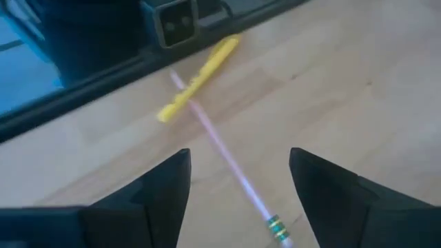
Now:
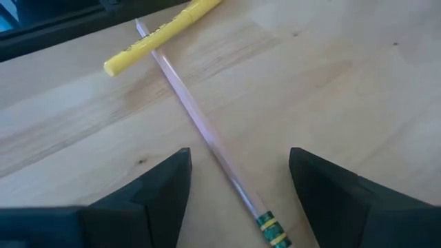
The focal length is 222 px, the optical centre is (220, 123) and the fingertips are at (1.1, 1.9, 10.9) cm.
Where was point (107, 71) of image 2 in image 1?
[160, 120]
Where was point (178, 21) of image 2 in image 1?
[204, 74]
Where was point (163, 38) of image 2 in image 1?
[196, 89]
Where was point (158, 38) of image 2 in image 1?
[193, 90]
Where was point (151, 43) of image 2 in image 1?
[189, 94]
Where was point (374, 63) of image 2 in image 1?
[353, 100]
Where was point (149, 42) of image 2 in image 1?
[188, 94]
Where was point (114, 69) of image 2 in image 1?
[165, 118]
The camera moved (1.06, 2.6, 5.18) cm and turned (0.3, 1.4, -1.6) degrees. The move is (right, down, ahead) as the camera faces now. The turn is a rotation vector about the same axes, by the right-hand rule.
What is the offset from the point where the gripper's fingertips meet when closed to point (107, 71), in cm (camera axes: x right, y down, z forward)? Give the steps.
Match in image 1: (160, 120)
Lens distortion: small
With the camera's turn undone = (160, 120) rotated by (-0.3, -1.4, 1.6) degrees = (154, 119)
Disparity in y = 119 - 71 = 48 px
Pixels from centre = 119 - 123 = -4 px
Depth = (focal length * move down - pixels from centre * move ahead) / disparity = (222 * 2.6 - (-4) * 5.18) / 48 = (577.2 - (-20.72)) / 48 = 597.92 / 48 = 12.5 cm
Right of the camera = (x - centre x) * depth / focal length = (107 - 220) * 12.5 / 222 = -6.4 cm
Down from the camera = (y - centre y) * depth / focal length = (71 - 123) * 12.5 / 222 = -2.9 cm
Offset = (right, down, depth) - fingertips = (-6.4, -2.9, 12.5) - (1.1, 1.9, 10.9) = (-7.5, -4.8, 1.6) cm
Between the fingers? no
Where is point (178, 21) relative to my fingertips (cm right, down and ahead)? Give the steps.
Match in image 1: (204, 74)
Lens distortion: small
With the camera's turn undone = (204, 74) rotated by (-0.3, -1.4, 1.6) degrees = (200, 75)
Disparity in y = 75 - 21 = 54 px
Pixels from centre = 75 - 123 = -48 px
Depth = (focal length * move down - pixels from centre * move ahead) / disparity = (222 * 2.6 - (-48) * 5.18) / 54 = (577.2 - (-248.64)) / 54 = 825.84 / 54 = 15.3 cm
Right of the camera = (x - centre x) * depth / focal length = (178 - 220) * 15.3 / 222 = -2.9 cm
Down from the camera = (y - centre y) * depth / focal length = (21 - 123) * 15.3 / 222 = -7.0 cm
Offset = (right, down, depth) - fingertips = (-2.9, -7.0, 15.3) - (1.1, 1.9, 10.9) = (-4.0, -8.9, 4.4) cm
Between the fingers? no
